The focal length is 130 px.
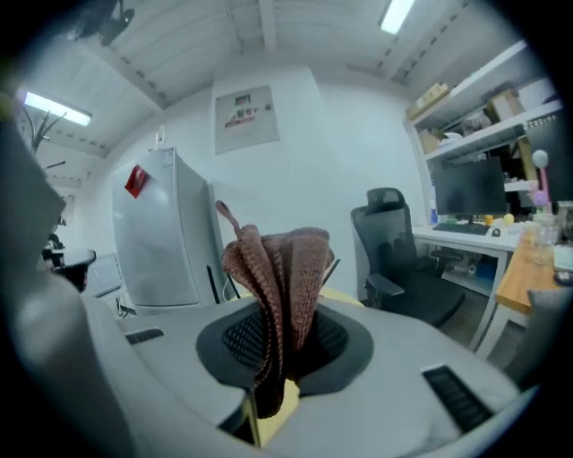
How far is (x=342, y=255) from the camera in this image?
87.1cm

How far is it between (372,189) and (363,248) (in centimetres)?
42.6

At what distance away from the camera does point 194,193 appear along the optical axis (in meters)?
0.766

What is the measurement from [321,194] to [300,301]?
0.835 metres

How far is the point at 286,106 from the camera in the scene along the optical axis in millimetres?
799

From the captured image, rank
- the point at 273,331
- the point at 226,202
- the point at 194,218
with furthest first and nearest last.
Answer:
the point at 226,202 > the point at 194,218 > the point at 273,331

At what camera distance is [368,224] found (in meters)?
0.840

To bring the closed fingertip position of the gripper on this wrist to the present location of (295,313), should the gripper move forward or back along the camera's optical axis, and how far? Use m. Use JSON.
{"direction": "back", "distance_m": 0.028}

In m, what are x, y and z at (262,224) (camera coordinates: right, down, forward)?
(-0.159, -0.019, 0.854)

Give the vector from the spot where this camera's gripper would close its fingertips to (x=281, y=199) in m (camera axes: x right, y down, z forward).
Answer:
(-0.031, -0.226, 0.739)

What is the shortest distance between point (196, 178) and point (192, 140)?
355 mm

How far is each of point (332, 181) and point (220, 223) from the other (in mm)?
797

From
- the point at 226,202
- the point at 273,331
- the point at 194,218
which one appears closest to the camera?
the point at 273,331

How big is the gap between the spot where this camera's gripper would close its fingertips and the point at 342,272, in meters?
0.902

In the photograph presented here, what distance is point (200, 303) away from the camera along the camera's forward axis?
0.593 metres

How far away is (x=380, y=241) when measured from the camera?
81.5 centimetres

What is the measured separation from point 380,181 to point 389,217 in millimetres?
276

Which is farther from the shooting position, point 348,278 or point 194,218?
point 348,278

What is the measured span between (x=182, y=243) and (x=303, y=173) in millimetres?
800

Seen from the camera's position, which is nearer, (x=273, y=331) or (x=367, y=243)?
(x=273, y=331)

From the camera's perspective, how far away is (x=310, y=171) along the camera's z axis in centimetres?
83.4

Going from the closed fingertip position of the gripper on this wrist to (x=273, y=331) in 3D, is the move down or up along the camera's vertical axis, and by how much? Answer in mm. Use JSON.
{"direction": "down", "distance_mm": 19}

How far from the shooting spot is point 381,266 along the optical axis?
0.782 meters

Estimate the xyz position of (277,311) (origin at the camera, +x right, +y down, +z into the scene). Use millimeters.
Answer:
(-6, 56, 80)

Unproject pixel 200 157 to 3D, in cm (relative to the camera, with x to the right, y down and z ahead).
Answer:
(-64.3, -51.0, 82.8)

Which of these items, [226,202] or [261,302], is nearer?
[261,302]

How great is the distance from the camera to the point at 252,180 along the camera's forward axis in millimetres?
837
